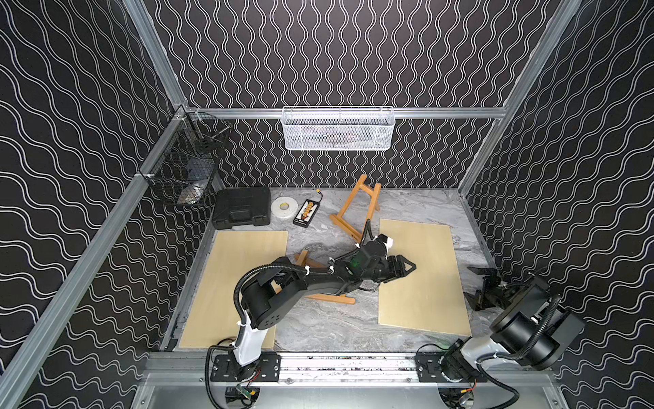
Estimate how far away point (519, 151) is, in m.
0.896
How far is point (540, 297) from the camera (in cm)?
47.6
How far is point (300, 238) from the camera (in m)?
1.058
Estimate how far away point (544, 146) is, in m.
0.784
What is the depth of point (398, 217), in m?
1.126
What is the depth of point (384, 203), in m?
1.187
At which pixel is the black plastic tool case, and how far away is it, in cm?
(234, 207), 108.2 cm
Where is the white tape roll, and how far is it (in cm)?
(284, 208), 115.2 cm
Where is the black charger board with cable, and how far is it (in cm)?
(303, 218), 109.8 cm
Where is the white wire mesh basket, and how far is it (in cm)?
(321, 126), 61.0 cm
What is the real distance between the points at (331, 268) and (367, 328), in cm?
34.3
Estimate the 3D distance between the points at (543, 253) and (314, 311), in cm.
74.6
